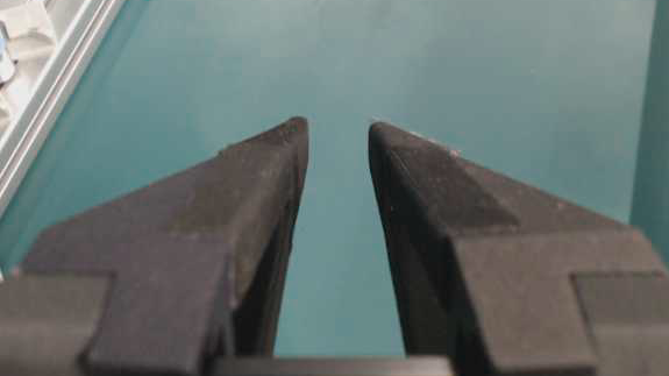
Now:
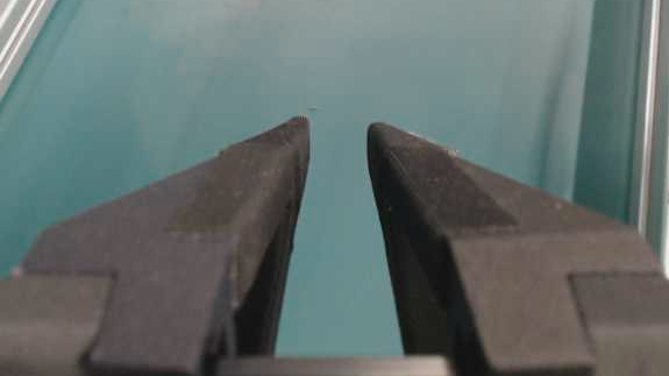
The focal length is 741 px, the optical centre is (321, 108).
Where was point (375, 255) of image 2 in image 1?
hidden
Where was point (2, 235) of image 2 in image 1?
hidden
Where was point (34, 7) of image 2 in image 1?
[103, 7]
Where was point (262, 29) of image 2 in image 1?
[323, 37]
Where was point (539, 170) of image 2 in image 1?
[596, 187]
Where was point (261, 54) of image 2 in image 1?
[321, 61]
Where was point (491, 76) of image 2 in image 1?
[549, 92]
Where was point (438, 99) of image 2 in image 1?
[495, 113]
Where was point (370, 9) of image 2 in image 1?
[429, 21]
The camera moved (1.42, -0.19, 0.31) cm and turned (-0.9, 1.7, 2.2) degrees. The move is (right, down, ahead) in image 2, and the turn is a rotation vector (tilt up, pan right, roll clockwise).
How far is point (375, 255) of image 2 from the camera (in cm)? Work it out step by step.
Match in image 1: hidden, so can't triangulate
Depth ≈ 26.2 cm
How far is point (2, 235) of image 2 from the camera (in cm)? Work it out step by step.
Match in image 1: hidden, so can't triangulate
Depth ≈ 24.8 cm
